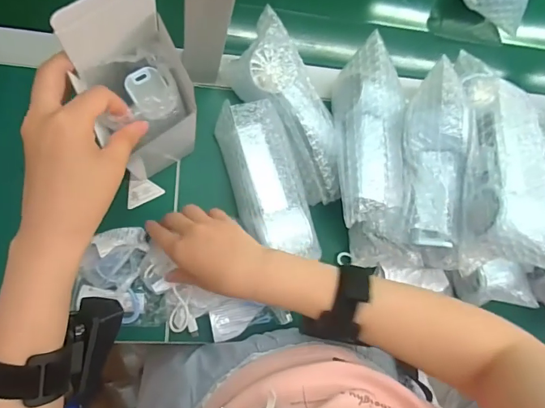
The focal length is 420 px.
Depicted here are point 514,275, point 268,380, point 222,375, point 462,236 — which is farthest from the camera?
point 514,275

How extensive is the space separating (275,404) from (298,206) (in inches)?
8.19

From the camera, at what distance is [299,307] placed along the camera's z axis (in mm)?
357

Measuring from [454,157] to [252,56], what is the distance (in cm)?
23.5

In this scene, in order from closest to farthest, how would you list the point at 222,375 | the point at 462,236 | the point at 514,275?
1. the point at 222,375
2. the point at 462,236
3. the point at 514,275

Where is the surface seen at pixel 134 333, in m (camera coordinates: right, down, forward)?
(-0.153, 0.143, 0.457)

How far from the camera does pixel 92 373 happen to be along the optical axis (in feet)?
1.04

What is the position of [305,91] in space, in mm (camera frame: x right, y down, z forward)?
(34, -121, 454)

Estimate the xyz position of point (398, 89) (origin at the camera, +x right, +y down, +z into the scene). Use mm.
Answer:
(138, -126, 471)

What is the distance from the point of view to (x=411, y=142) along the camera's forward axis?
17.83 inches

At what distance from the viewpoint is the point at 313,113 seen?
1.479 feet

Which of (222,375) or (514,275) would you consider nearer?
(222,375)

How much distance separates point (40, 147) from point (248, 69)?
0.25m

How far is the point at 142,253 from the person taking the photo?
1.500ft

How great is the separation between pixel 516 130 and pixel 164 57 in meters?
0.34

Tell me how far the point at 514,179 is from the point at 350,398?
0.845 ft

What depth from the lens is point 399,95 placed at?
0.47 m

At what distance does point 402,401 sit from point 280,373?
9.4cm

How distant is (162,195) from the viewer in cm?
47.9

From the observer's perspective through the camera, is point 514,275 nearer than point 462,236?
No

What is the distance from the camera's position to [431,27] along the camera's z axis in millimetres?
617

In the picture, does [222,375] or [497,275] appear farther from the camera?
[497,275]

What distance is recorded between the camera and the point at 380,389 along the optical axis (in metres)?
0.32
